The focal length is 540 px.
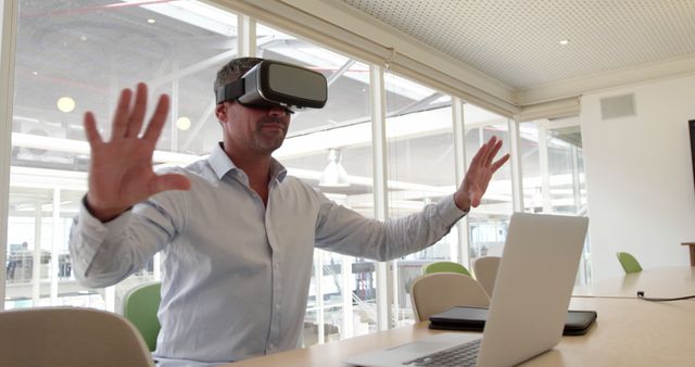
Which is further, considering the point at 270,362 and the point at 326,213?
the point at 326,213

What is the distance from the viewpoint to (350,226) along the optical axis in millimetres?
1796

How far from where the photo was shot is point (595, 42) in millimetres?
4473

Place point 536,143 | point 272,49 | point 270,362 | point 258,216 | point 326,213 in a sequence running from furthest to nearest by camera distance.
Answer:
point 536,143, point 272,49, point 326,213, point 258,216, point 270,362

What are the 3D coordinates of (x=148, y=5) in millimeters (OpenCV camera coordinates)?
(-989, -881, 2697)

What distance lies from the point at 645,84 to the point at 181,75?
4339mm

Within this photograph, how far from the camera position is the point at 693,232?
4.83 metres

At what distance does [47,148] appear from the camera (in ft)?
7.59

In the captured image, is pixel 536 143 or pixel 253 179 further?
pixel 536 143

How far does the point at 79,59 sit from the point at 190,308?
156cm

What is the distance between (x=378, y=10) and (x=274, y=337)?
2826mm

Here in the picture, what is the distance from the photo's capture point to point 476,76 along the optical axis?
516 centimetres

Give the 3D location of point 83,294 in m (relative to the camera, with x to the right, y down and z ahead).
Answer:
(-1.14, 0.48, 2.35)

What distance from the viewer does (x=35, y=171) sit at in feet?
7.47

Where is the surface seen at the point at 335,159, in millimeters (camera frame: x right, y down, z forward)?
(-87, -170, 3779)

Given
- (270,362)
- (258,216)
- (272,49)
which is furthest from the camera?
(272,49)

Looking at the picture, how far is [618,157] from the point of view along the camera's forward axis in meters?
5.26

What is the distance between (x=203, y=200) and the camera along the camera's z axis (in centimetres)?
145

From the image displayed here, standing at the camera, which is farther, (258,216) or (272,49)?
(272,49)

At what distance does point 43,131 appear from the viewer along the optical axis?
90.3 inches

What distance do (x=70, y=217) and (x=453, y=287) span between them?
1670mm

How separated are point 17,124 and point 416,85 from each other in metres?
3.06

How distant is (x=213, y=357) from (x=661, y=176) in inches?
194
